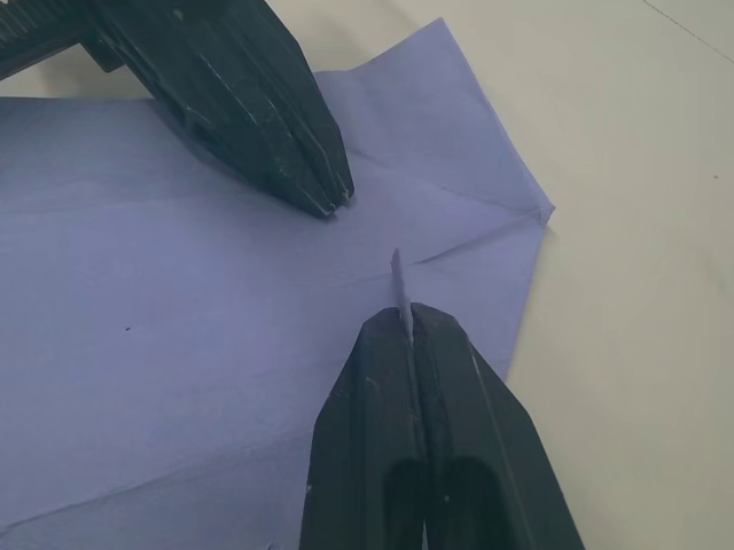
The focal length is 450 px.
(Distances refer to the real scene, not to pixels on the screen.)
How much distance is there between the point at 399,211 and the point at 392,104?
0.043 meters

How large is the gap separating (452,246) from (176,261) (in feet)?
0.224

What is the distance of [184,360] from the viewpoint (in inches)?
3.58

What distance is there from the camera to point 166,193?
0.110 metres

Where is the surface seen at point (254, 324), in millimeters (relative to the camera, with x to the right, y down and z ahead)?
(-25, 12, 98)

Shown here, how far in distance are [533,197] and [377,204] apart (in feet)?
0.155

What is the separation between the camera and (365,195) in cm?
12.1

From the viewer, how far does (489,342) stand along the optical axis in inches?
4.20

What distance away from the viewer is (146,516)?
0.251ft

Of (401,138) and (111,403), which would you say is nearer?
(111,403)

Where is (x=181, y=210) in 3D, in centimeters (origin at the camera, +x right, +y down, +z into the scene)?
(-4.5, -1.5, 10.9)

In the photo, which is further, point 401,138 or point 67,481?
point 401,138

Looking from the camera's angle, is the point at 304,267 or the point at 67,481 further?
the point at 304,267

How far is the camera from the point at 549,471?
60mm

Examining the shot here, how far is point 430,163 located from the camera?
131 mm

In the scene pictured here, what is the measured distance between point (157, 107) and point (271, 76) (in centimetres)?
3.9

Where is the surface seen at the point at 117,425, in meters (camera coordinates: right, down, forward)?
(-0.046, 0.028, 0.082)

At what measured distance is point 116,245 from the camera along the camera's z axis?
0.333 ft

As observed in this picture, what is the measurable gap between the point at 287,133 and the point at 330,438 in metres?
0.071

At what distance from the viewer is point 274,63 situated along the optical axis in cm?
10.4
